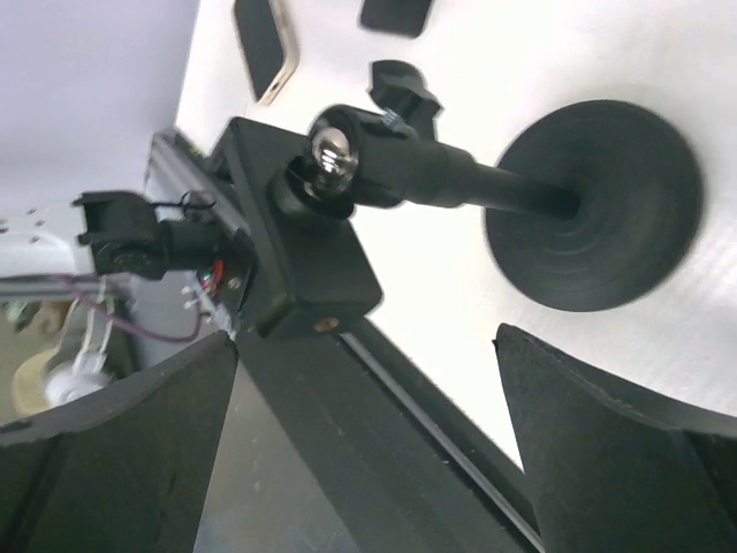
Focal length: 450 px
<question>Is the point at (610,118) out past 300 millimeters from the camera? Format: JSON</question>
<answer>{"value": false}</answer>
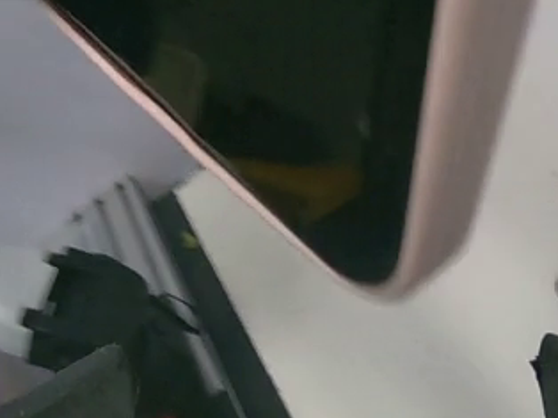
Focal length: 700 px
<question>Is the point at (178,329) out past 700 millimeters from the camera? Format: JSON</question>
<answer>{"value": false}</answer>
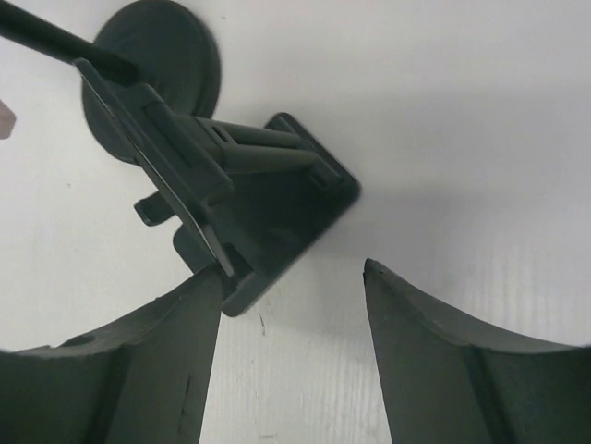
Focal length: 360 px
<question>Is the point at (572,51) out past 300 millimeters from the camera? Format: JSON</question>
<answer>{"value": false}</answer>
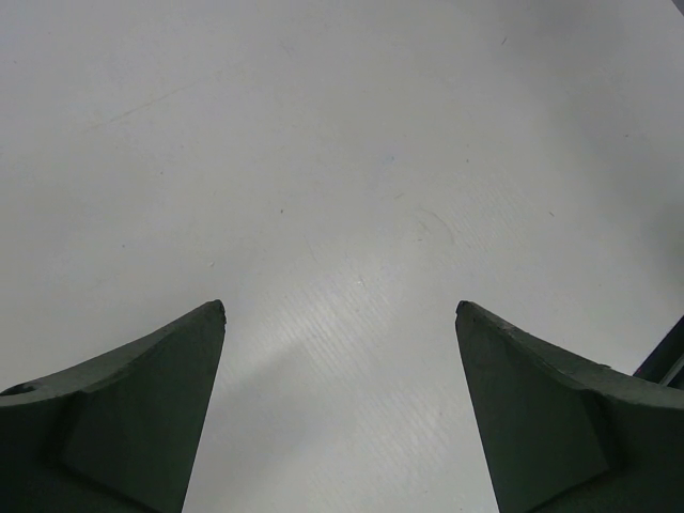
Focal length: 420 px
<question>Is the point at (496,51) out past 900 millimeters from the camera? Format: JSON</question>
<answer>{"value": false}</answer>
